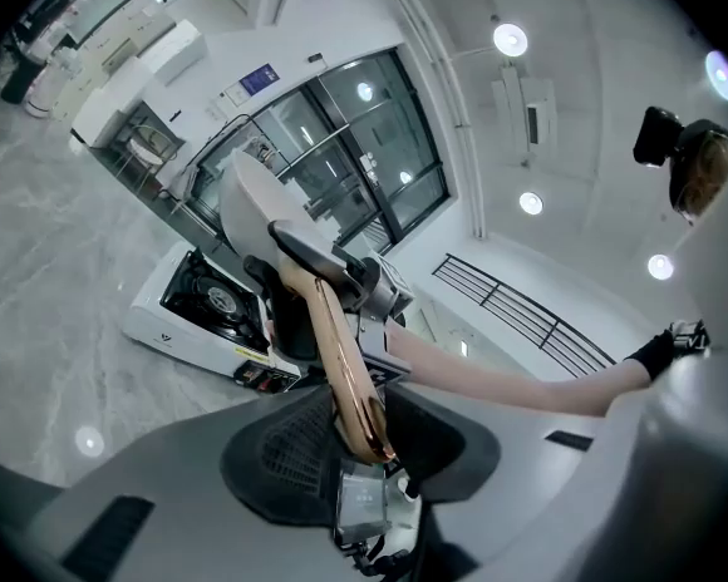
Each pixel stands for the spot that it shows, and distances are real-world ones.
How far is it from pixel [231, 287] over to pixel [349, 139]?
Answer: 10.2 ft
Find the distance between pixel [185, 355] and the camera.
Answer: 0.6 ft
Find which of pixel [506, 242] and pixel [231, 287] lies farther from the camera.
Answer: pixel [506, 242]
Compute the depth of pixel [249, 398] in camera coordinates.
Answer: 0.9 ft
Need depth of pixel [286, 171] from the camera.
Answer: 7.6 ft
Estimate the camera's range to pixel [316, 188].
Answer: 8.7 ft
For the log: distance between pixel [286, 171] and pixel [249, 398]?
Answer: 9.5 ft
Determine the distance from pixel [185, 355] to pixel [506, 242].
Answer: 18.0 ft
